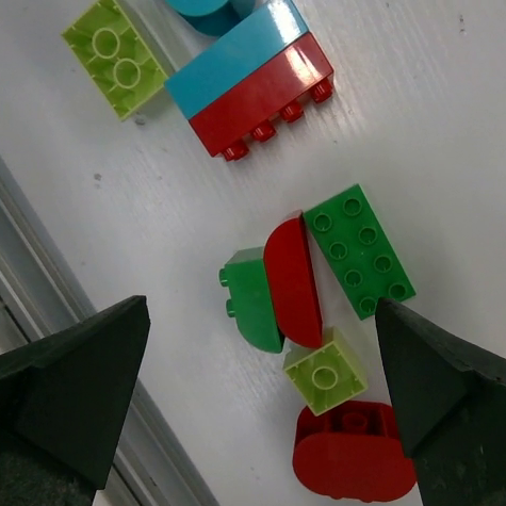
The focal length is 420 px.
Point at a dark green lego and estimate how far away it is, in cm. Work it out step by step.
Position in the image: (344, 226)
Edge pixels: (332, 268), (387, 238)
Size in the image = sqrt((387 - 332)^2 + (268 - 238)^2) = 63 px
True size ≈ 3.0 cm
Distance = focal length * true size / size in the image = 420 * 3.0 / 63 = 20.0 cm
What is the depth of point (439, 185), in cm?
20.3
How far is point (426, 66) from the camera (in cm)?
19.2
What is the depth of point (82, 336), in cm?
10.3
